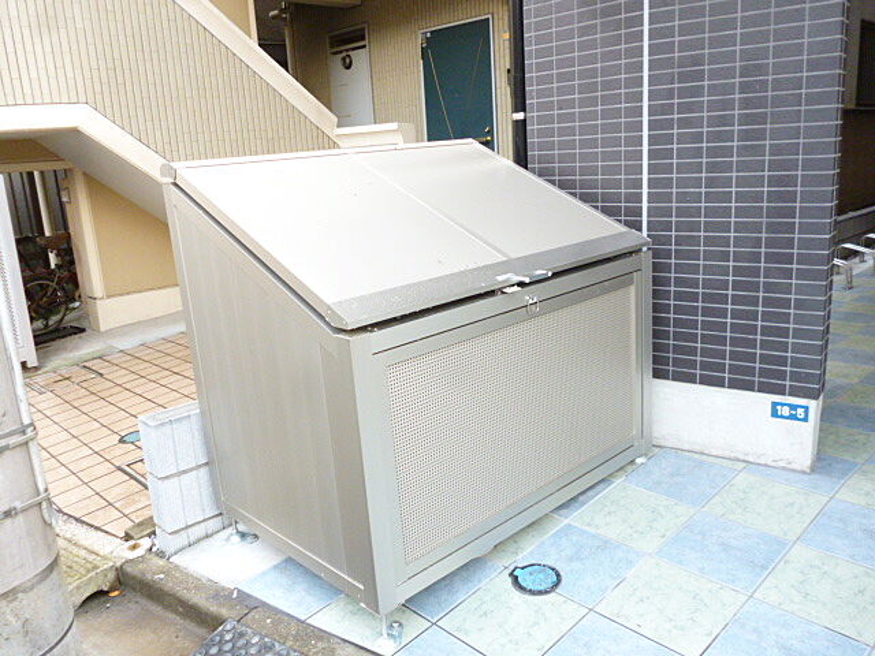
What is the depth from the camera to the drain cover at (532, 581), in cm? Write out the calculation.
Edges: (509, 577), (562, 577)
Actual size parallel to the image plane ~ 15.4 cm
Size in pixels = 562 - 509 = 53 px
Focal length ~ 710 px
Depth = focal length * actual size / size in pixels = 710 * 15.4 / 53 = 206.3 cm
